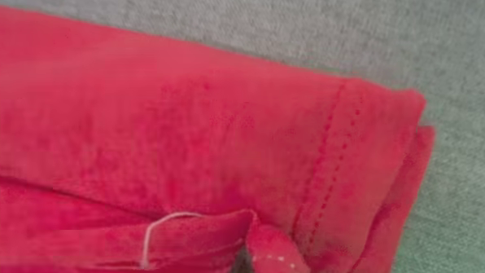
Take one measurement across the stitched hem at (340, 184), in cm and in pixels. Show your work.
Real size ≈ 1.7 cm
Opposite edges: (315, 177), (386, 199)
Size in the image = √((386 - 315)² + (199 - 177)²) = 74 px
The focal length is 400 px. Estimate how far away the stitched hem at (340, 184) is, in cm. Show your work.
Distance from the camera = focal length × real size / size in the image = 400 × 1.7 / 74 = 9.2 cm
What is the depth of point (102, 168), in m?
0.103
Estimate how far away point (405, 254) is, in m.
0.105
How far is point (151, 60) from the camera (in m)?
0.103
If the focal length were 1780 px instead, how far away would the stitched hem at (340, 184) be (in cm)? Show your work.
Distance from the camera = focal length × real size / size in the image = 1780 × 1.7 / 74 = 40.9 cm
